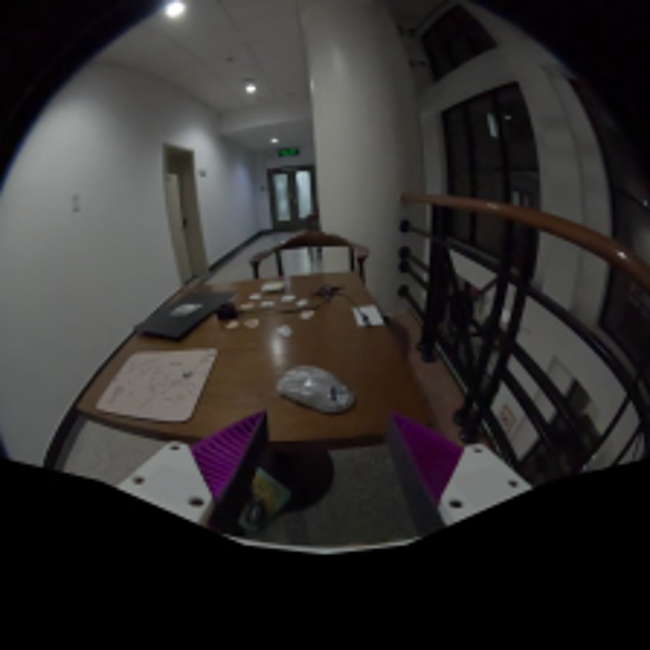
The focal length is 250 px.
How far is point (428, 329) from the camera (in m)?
1.388
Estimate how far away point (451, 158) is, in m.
4.605
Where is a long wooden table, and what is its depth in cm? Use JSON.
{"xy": [219, 335], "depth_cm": 58.6}
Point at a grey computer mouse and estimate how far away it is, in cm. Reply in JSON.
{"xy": [314, 387], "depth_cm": 37.1}
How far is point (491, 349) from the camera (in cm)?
79.2
